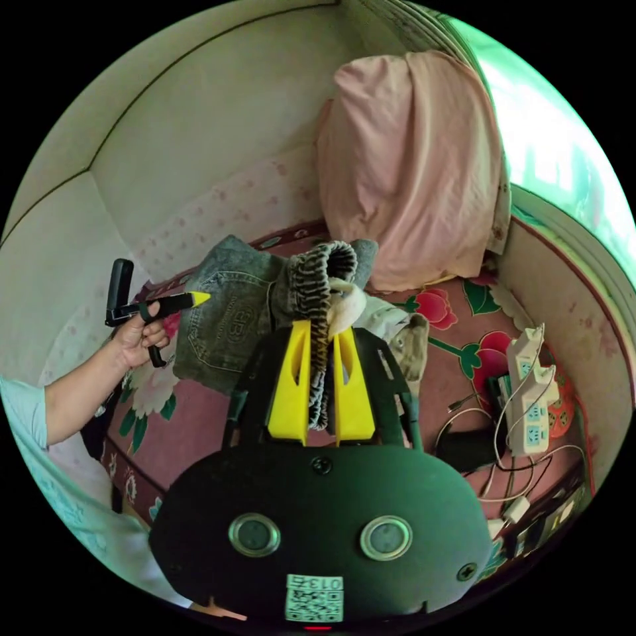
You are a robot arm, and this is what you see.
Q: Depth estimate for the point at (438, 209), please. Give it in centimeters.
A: 41.6 centimeters
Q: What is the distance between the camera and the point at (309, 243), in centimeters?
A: 107.7 centimeters
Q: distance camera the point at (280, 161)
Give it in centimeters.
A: 100.8 centimeters
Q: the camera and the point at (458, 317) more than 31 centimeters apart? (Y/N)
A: Y
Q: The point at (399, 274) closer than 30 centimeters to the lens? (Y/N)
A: N
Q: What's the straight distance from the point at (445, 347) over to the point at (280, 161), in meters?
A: 1.484 meters
